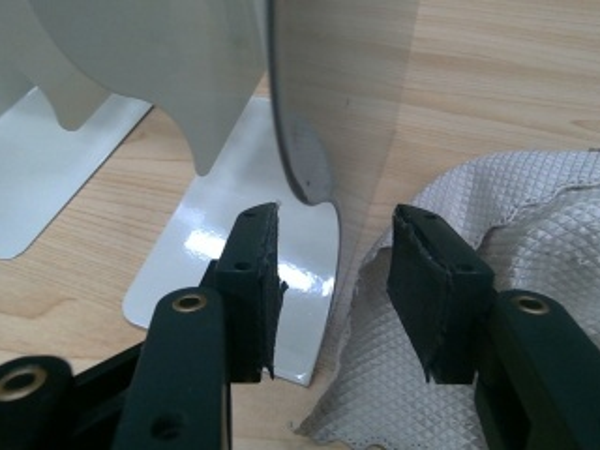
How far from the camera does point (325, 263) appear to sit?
0.177 metres

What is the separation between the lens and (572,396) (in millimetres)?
51

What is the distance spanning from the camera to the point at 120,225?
0.643ft

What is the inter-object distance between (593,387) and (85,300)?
0.182 m

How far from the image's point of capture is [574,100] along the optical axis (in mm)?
215

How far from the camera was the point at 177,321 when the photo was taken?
0.067 meters

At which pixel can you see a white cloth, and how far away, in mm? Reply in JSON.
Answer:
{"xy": [561, 233], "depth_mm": 116}

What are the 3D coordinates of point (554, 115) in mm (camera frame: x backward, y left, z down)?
(-211, -133, -57)

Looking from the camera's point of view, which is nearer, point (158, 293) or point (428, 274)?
point (428, 274)

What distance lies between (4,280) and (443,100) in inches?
9.30

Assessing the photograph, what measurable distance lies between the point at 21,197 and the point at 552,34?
0.316 meters

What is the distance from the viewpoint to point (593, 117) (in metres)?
0.208

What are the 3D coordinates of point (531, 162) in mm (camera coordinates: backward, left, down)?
(-144, -82, -22)

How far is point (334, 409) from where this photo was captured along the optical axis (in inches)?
5.69

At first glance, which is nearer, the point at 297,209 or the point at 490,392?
the point at 490,392

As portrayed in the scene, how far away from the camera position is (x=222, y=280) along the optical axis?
0.249 ft

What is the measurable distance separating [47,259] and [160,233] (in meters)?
0.054

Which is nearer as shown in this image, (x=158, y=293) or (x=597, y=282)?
(x=597, y=282)
